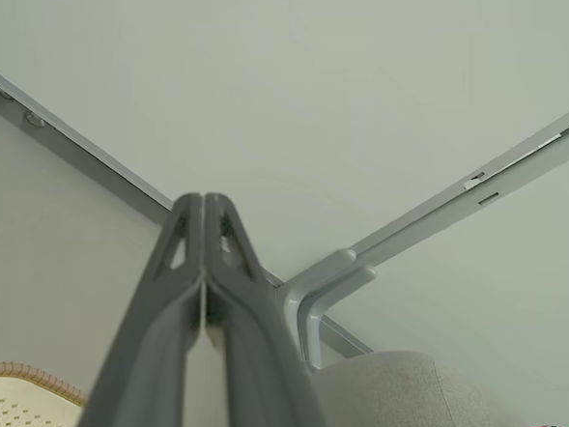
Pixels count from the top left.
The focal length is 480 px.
Check whether point x=479, y=21 lies at a greater depth than point x=346, y=264. Write 1 for yes and 0 for no.
Answer:
0
Depth comparison between point x=519, y=98 and point x=35, y=350: which is farther?
Answer:
Point x=519, y=98
At what distance from the camera does point x=68, y=344 appear? Round it.
Answer:
60 centimetres
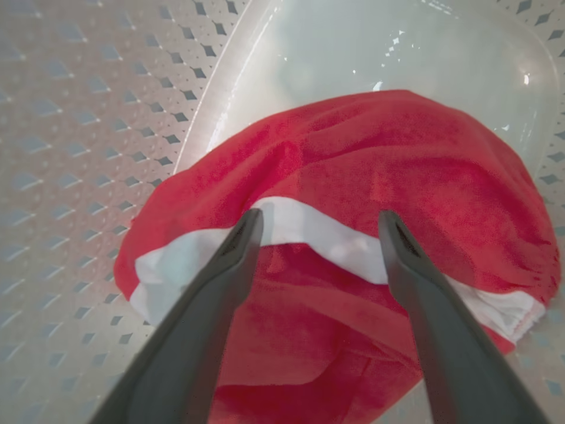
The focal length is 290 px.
Check whether point x=309, y=209 lies at a greater depth than point x=251, y=50. Write 1 for yes and 0 for no.
Answer:
0
Depth comparison between point x=544, y=267 and point x=542, y=185: which is farther?
Answer:
Point x=542, y=185
At what distance from the camera does point x=56, y=219 appear? Round it.
Answer:
10 centimetres
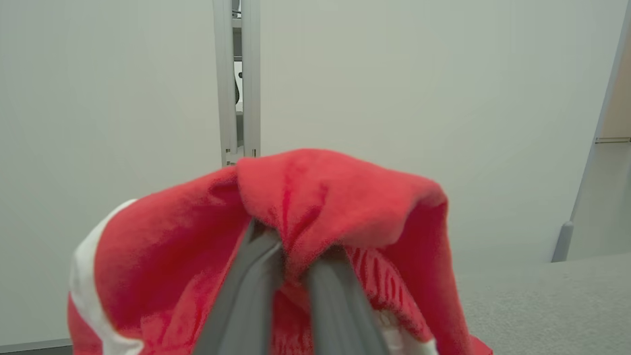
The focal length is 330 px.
Check whether point x=14, y=261 lies at a greater depth than point x=538, y=335. Write 1 for yes and 0 for no.
Answer:
1
At what distance from the camera does point x=345, y=143 appear? Round it.
Answer:
75 centimetres
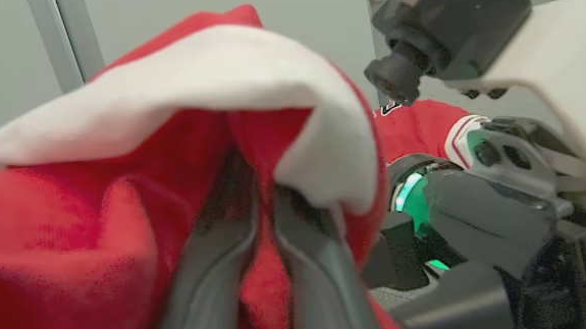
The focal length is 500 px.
Check whether point x=96, y=24 lies at a greater depth than point x=92, y=175. Write 1 for yes and 0 for no.
Answer:
1
At what distance from the camera does point x=328, y=18 appear? Round it.
Answer:
128 centimetres
